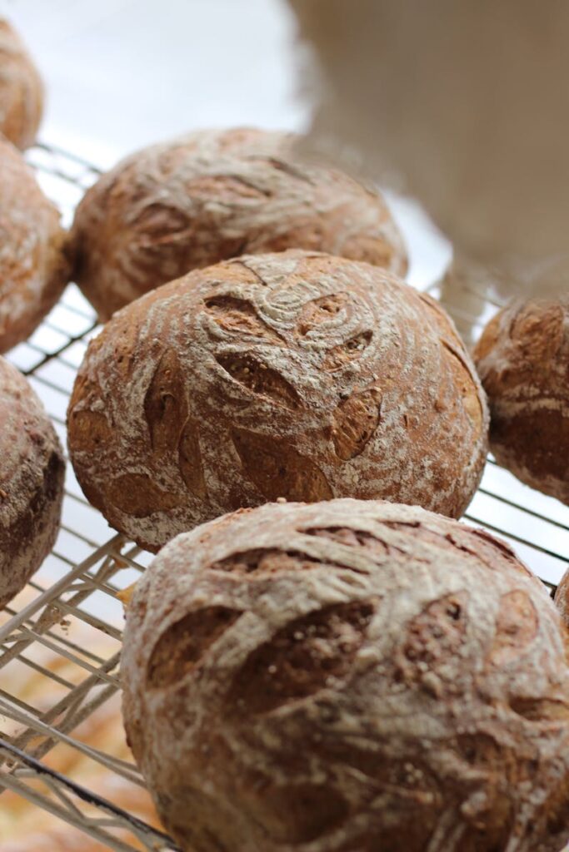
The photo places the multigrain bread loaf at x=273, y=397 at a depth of 721 millimetres.
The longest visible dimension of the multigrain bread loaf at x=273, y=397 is 200 millimetres.
